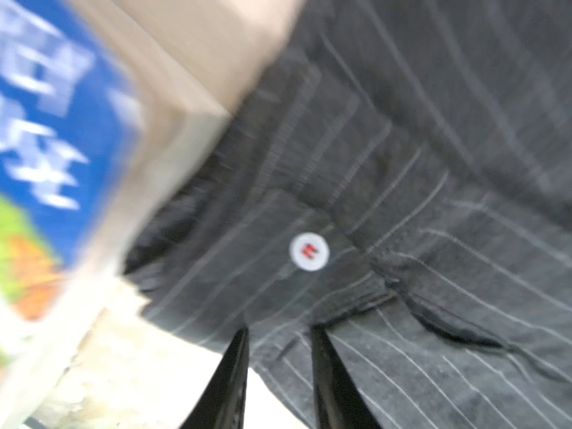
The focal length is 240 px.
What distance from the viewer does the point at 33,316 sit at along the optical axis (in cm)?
7.0

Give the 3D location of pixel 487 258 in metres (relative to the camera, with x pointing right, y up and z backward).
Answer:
(0.062, -0.012, -0.076)

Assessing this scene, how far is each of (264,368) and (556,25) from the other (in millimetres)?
149

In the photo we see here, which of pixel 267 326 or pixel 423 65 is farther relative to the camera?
pixel 267 326

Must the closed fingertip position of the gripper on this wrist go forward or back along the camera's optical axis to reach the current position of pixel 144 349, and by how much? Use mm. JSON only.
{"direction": "forward", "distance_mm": 34}

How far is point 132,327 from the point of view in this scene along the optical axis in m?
0.125

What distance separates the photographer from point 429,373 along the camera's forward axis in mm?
96

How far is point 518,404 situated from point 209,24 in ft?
0.572

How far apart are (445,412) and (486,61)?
0.127m

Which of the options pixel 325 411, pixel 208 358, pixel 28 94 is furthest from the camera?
pixel 208 358

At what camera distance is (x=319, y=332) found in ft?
0.297

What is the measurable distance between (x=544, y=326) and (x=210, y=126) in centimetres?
12.2

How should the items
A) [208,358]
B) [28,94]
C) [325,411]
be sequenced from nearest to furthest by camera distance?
[28,94], [325,411], [208,358]

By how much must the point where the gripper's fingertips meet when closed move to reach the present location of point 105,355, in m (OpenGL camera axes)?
(-0.098, -0.026, -0.039)

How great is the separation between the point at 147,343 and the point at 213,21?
14.3 centimetres

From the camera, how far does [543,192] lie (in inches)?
2.82

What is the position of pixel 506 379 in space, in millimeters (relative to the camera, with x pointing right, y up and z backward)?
(81, -57, -92)

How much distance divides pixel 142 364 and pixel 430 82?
7.04 inches

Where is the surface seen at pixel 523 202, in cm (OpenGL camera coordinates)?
(7.0, 0.4, -7.2)

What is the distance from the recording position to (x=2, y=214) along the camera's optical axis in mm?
68

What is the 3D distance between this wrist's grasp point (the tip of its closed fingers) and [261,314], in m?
0.018

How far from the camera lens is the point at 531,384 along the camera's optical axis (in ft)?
0.303

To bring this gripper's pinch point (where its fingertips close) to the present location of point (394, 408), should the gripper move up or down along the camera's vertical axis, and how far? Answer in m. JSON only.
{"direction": "down", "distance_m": 0.032}

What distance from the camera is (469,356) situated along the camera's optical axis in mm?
89

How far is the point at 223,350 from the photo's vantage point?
0.099 meters

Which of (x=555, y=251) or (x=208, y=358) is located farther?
(x=208, y=358)
